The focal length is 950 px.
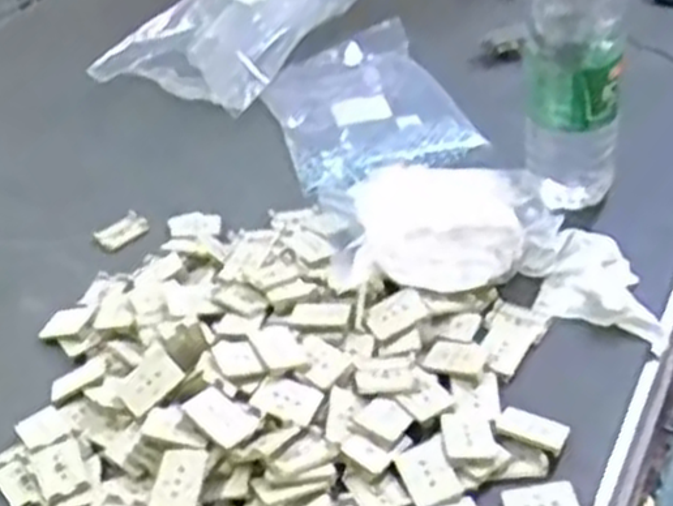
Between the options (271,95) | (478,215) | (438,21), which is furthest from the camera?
(438,21)

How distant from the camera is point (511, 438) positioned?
1.760ft

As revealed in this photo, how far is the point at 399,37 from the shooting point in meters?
0.858

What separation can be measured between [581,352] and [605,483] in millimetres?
97

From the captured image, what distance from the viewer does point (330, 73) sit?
2.834 feet

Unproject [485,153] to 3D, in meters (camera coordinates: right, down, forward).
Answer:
(0.119, -0.080, 0.764)

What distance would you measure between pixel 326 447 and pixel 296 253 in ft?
0.570

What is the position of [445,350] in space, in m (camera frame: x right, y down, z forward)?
(0.067, 0.060, 0.588)

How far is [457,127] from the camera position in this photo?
782 millimetres

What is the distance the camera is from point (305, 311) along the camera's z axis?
60.3cm

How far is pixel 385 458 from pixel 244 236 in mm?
225

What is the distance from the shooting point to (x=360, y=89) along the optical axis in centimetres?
84.3

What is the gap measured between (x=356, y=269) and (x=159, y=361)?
5.57 inches

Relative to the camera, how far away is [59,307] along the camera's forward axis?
66.3 cm

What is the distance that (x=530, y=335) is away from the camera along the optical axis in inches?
23.53

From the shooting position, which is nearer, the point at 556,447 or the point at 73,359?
the point at 556,447

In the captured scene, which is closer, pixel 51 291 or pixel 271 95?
pixel 51 291

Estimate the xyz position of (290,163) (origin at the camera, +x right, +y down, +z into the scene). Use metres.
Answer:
(-0.038, -0.072, 0.766)

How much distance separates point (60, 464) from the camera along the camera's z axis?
539mm

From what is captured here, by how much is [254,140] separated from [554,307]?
30.3cm

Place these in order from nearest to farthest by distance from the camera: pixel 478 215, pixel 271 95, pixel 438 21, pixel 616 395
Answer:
pixel 616 395
pixel 478 215
pixel 271 95
pixel 438 21

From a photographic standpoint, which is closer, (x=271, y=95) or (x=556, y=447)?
(x=556, y=447)

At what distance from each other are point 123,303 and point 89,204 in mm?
169
